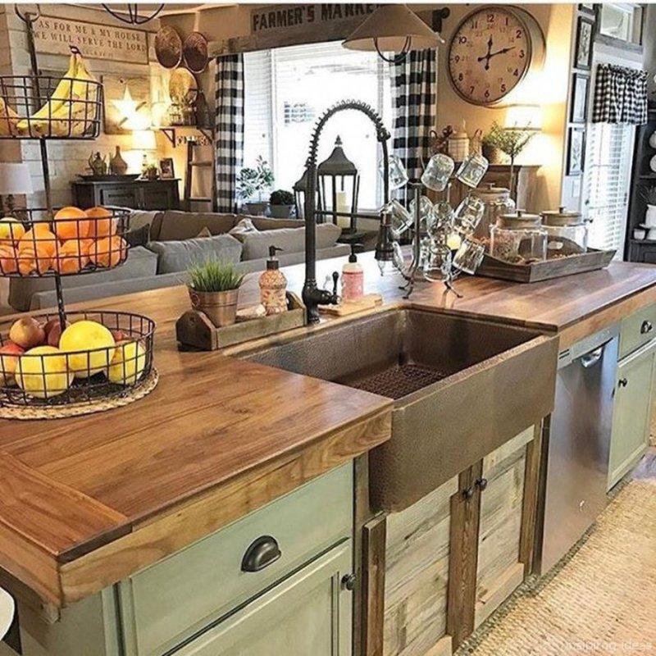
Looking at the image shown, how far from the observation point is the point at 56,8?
23.9ft

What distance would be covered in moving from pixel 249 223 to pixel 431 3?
2457 millimetres

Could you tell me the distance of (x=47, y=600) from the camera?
0.95 metres

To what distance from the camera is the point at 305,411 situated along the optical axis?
138cm

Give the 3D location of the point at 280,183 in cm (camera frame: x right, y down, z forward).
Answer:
(-51, -154, 778)

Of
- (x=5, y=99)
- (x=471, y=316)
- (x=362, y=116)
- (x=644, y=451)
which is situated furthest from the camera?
(x=362, y=116)

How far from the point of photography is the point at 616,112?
5809mm

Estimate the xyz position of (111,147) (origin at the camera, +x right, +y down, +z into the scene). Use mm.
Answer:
(-2377, -1982, 8000)

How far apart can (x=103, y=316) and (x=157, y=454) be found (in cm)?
87

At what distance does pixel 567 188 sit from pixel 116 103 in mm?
4911

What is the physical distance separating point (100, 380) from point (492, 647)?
1.44 meters

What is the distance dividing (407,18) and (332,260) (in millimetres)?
1032

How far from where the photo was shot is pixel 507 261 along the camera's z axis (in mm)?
2801

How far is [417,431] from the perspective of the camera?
1.52 m

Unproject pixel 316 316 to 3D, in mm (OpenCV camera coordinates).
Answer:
(-31, -31, 2041)

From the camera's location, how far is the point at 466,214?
8.85 ft

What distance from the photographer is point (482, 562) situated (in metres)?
2.02

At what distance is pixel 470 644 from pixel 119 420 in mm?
1378

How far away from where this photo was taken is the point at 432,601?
182 centimetres

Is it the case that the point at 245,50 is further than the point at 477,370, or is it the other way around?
the point at 245,50

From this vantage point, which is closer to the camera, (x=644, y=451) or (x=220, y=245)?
(x=644, y=451)

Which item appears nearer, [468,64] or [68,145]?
[468,64]

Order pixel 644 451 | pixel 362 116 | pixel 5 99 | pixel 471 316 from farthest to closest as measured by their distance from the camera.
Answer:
pixel 362 116, pixel 644 451, pixel 471 316, pixel 5 99
